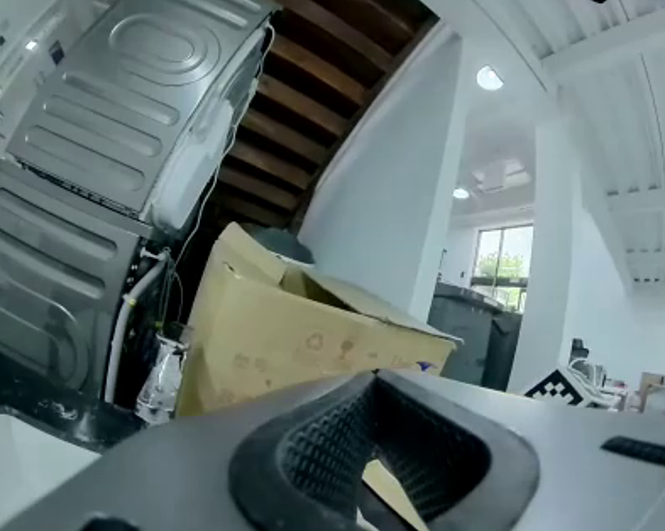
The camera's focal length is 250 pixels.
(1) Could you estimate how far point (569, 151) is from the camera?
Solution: 107.8 cm
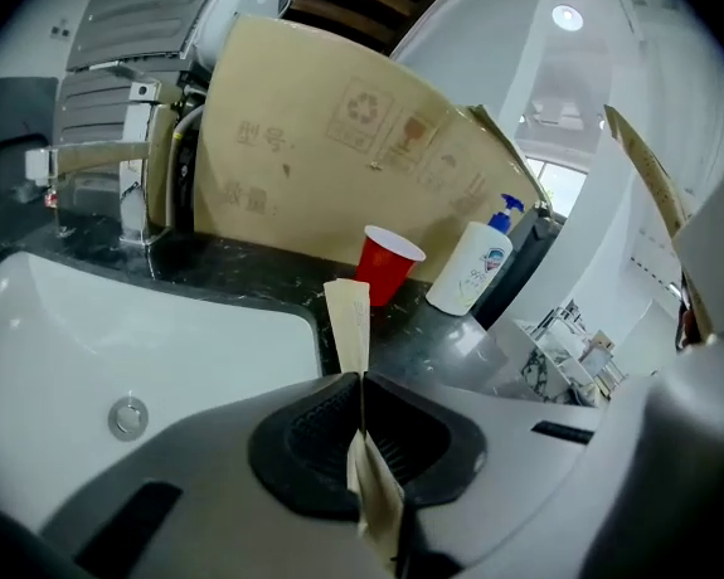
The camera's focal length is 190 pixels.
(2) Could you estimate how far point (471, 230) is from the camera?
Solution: 23.4 cm
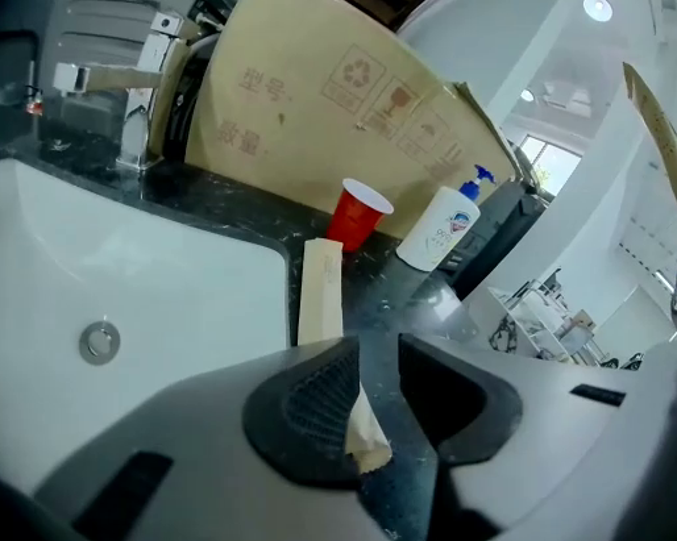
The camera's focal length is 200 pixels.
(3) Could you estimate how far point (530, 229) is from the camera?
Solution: 81.2 cm
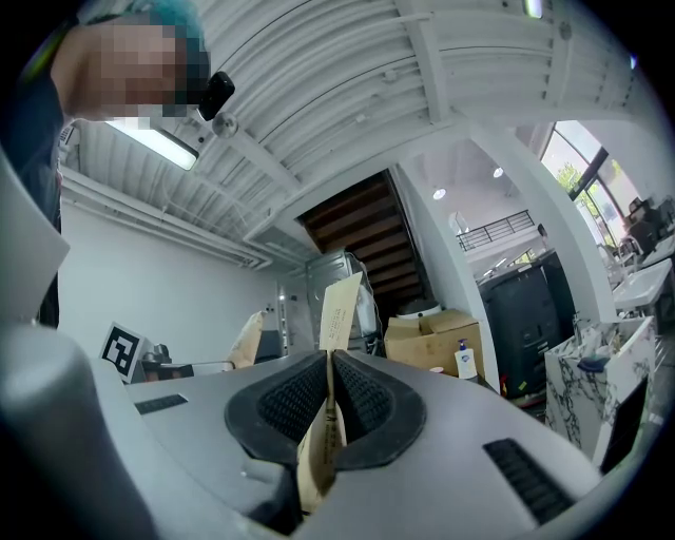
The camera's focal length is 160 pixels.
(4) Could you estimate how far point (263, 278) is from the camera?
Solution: 276.4 cm
